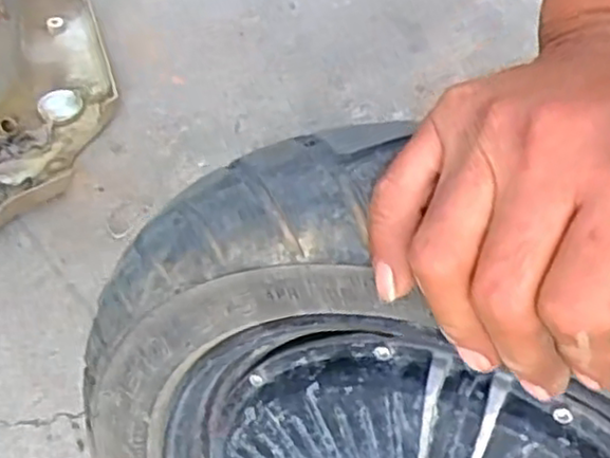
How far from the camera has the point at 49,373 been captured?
1.942ft

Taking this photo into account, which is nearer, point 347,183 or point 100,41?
point 347,183

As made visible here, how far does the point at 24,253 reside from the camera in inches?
25.69

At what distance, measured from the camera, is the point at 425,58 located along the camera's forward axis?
33.25 inches

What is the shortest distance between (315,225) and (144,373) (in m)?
0.126

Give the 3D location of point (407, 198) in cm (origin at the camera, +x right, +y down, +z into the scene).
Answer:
(3.3, -1.0, 24.3)

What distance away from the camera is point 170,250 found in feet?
1.011

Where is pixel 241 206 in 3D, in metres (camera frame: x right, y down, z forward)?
(-0.025, -0.009, 0.288)

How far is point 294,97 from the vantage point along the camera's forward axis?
2.612 ft

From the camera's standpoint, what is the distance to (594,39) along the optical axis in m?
0.258

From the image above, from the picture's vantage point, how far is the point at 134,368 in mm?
342

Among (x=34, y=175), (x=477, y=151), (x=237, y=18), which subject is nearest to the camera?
(x=477, y=151)

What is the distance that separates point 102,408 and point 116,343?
0.049m

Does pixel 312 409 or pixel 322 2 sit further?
pixel 322 2

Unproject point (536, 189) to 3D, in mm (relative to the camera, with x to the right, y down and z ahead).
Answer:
(66, -11, 218)

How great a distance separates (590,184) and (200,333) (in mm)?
172

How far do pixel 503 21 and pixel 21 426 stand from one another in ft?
2.231

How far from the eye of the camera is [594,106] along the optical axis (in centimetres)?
21.6

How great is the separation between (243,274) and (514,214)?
0.107 metres

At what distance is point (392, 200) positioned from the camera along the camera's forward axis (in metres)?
0.243

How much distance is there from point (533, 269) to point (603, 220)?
2.3cm

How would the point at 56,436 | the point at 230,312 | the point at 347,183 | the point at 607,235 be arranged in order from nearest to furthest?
1. the point at 607,235
2. the point at 347,183
3. the point at 230,312
4. the point at 56,436

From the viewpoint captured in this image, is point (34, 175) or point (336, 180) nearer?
point (336, 180)
